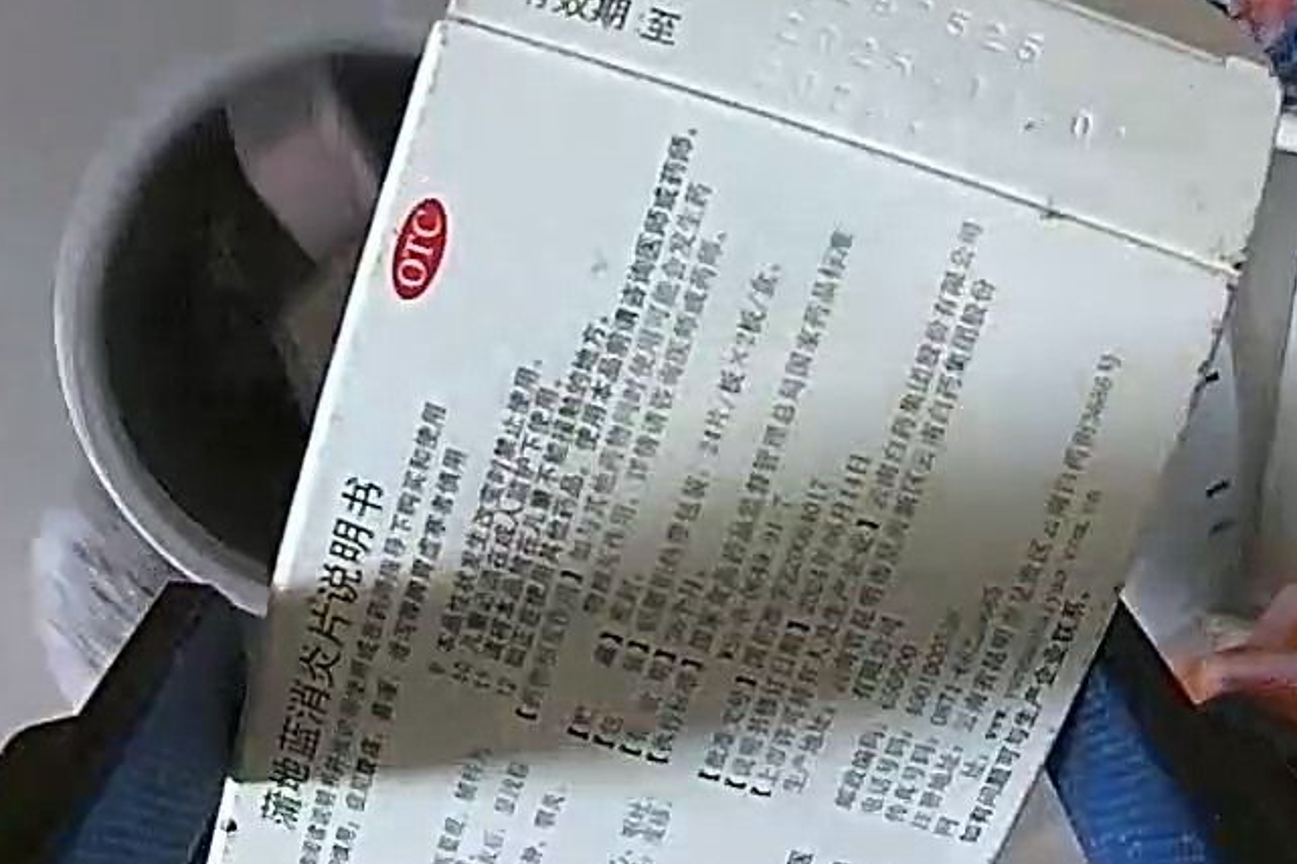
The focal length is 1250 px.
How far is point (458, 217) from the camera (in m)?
0.108
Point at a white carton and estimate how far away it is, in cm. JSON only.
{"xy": [808, 243], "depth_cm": 10.4}
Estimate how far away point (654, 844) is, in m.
0.112
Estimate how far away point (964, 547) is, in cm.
10.4
